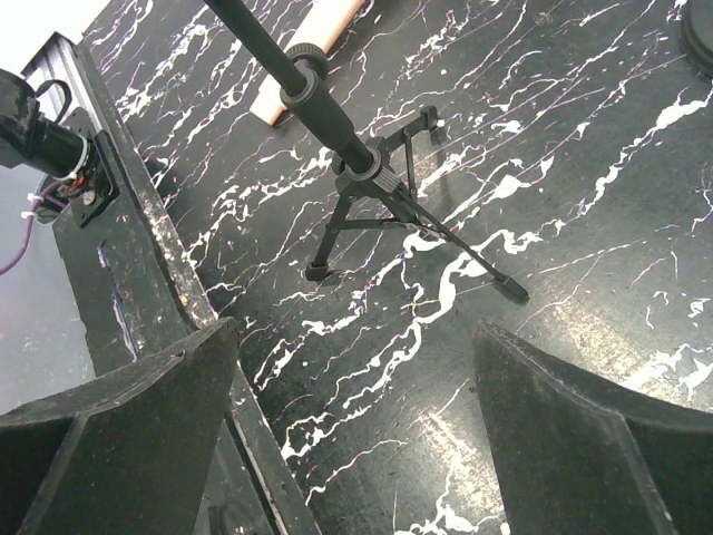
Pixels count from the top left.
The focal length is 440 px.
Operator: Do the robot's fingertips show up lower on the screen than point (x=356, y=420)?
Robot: No.
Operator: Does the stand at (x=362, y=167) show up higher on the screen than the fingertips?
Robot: Yes.
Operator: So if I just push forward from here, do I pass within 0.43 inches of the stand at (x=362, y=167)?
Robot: no
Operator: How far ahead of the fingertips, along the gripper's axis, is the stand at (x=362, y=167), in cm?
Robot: 12.0 centimetres along the approach axis.
